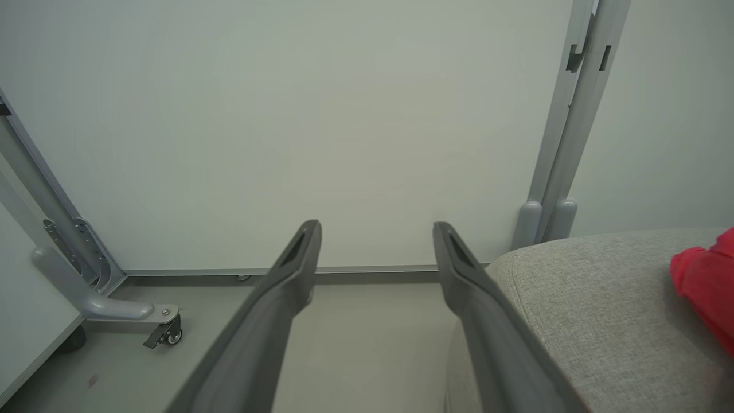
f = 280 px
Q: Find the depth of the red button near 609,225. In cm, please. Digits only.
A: No red button in this image
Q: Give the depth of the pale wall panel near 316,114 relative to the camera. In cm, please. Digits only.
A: 46.1
